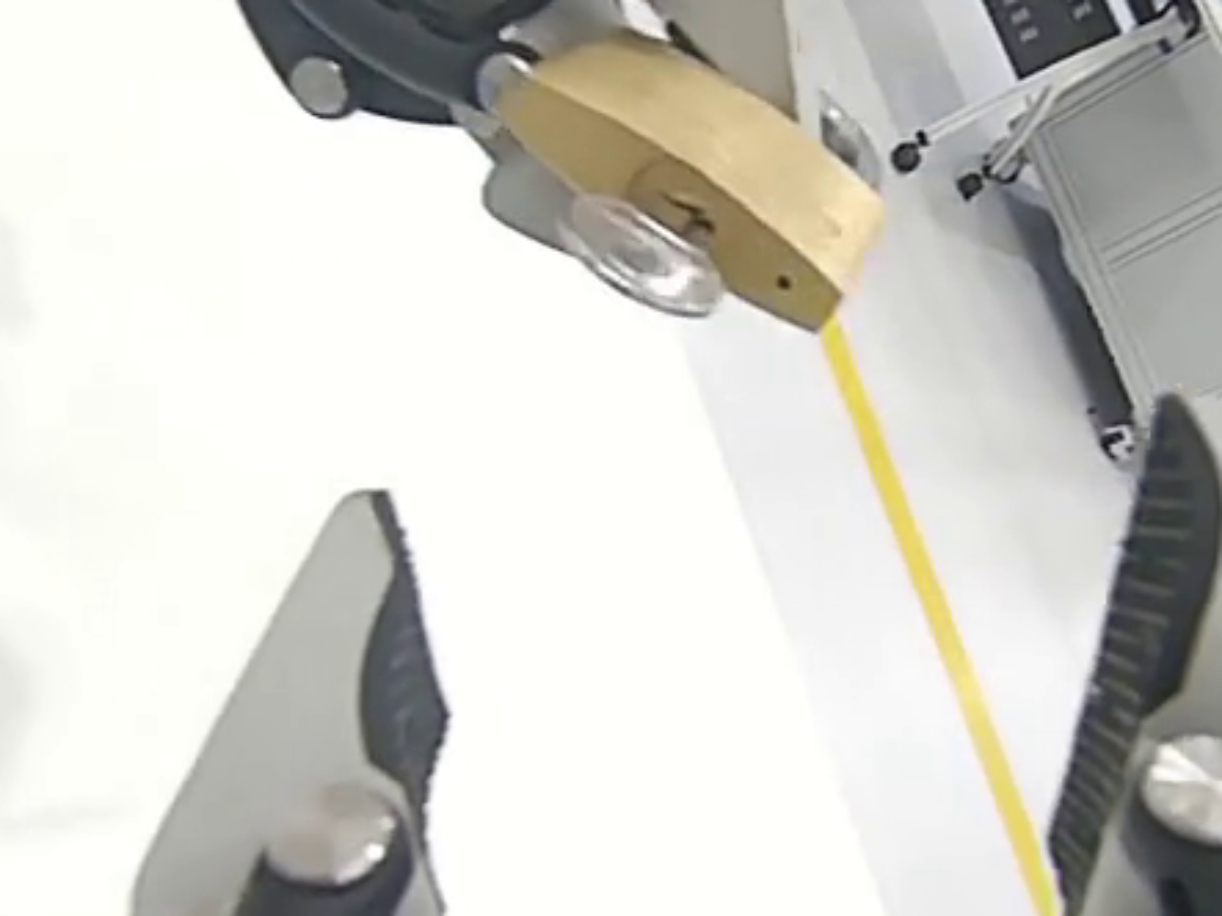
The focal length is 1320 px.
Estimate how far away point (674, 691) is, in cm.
48.9
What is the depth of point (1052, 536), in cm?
284.3
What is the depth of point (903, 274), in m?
2.784
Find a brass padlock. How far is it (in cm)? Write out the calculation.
Pixel: (704, 183)
Edges: (538, 59), (859, 269)
Size in the image = sqrt((859 - 538)**2 + (269 - 59)**2) = 384 px
Actual size ~ 5.0 cm
Depth = focal length * actual size / size in the image = 1320 * 5.0 / 384 = 17.2 cm
